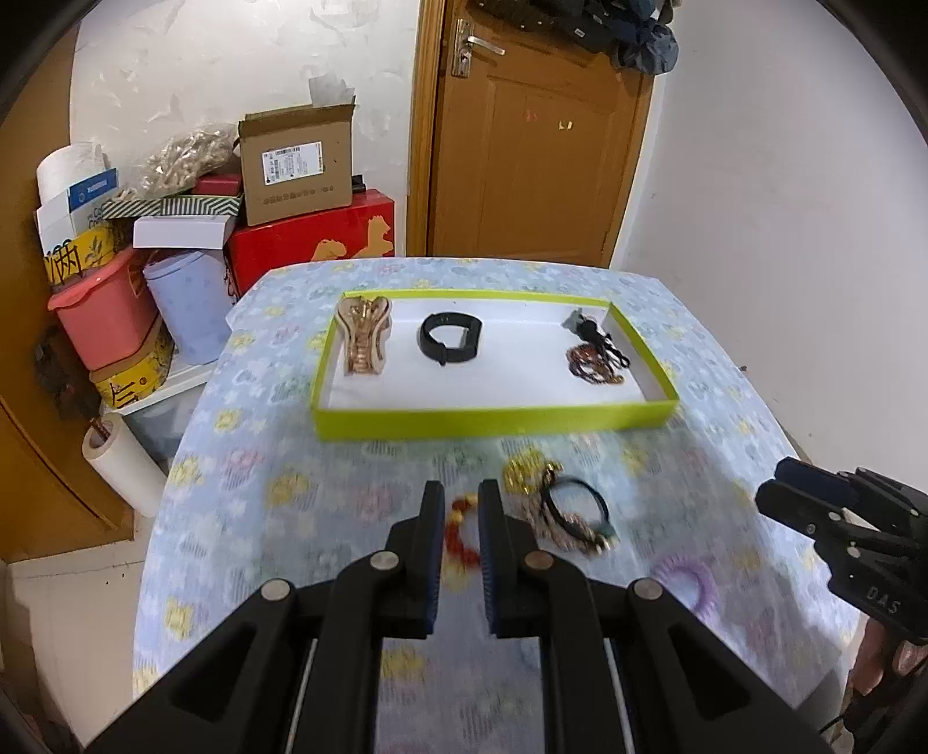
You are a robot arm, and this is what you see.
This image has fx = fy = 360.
Q1. Toward the black wristband located at 430,347, how far does the lime-green tray located at 539,420 need to go in each camera direction: left/right, up/down, forward/back? (in cm)
A1. left: 7.9 centimetres, up: 5.7 centimetres, forward: 5.6 centimetres

Q2. If the gripper fingers can only open to 3 centimetres, is the black wristband narrow enough to fit between them?
A2. no

